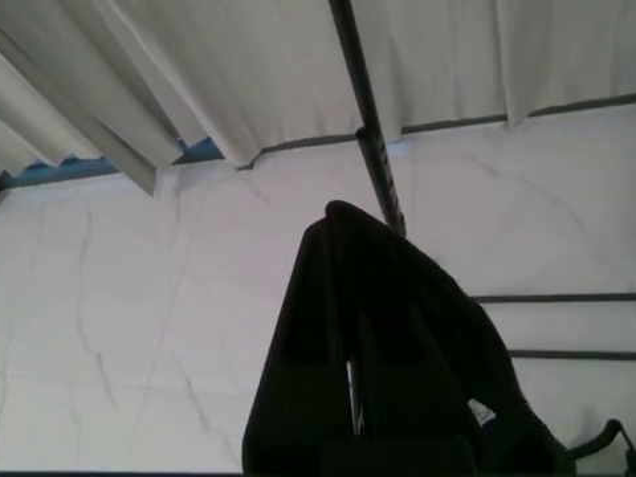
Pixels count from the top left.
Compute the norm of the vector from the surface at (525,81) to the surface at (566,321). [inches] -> approximately 27.2 inches
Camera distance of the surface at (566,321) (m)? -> approximately 1.072 metres
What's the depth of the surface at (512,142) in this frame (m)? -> approximately 1.364 metres
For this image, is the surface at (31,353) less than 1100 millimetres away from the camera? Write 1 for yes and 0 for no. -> 0
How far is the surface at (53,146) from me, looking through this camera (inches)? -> approximately 72.0 inches
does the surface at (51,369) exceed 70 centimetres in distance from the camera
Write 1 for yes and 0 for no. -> 1
